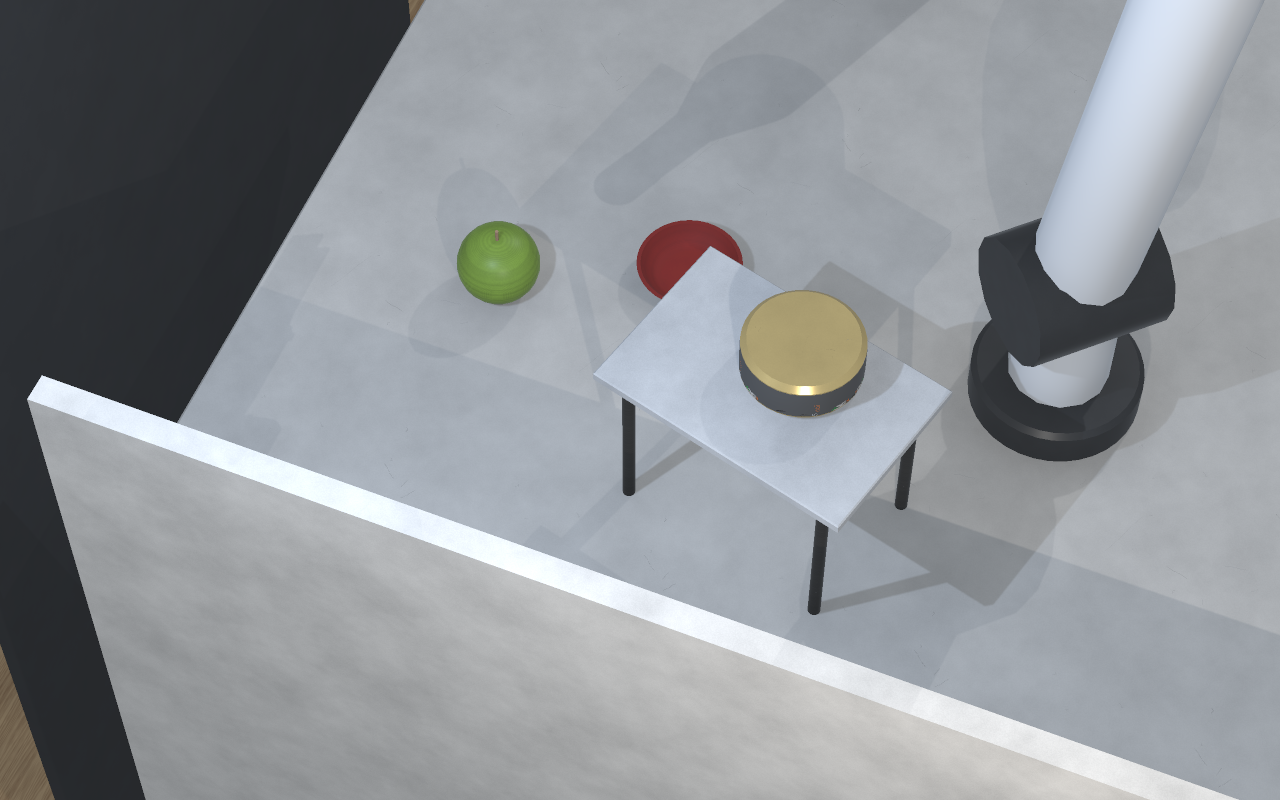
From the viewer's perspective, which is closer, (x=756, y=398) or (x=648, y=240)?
(x=756, y=398)

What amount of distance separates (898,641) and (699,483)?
18.7cm

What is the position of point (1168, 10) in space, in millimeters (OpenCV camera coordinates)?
(302, -222, 1772)

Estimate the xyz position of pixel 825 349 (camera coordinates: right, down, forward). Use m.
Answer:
(0.123, -0.033, 2.055)

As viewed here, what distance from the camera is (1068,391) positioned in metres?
2.191

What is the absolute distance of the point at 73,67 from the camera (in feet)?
7.556

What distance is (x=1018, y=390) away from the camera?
2215mm

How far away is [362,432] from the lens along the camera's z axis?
7.337ft

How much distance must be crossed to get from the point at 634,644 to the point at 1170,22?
50.7cm

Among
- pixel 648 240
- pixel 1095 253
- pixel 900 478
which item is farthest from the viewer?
pixel 648 240

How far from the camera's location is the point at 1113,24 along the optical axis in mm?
2449

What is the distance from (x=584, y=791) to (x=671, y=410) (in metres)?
0.280

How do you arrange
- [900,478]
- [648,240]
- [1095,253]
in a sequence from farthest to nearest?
1. [648,240]
2. [900,478]
3. [1095,253]

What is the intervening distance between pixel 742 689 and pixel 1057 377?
38.9 centimetres

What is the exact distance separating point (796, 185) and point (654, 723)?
1.700 feet

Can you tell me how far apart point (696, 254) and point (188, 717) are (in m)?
0.513

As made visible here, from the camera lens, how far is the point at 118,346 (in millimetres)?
2564

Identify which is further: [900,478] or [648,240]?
[648,240]

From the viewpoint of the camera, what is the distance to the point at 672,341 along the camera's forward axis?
6.894ft

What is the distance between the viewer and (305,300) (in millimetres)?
2301

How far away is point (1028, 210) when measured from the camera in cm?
234.7

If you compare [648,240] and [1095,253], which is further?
[648,240]

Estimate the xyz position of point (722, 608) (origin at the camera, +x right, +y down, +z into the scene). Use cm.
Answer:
(5.7, 14.5, 215.6)
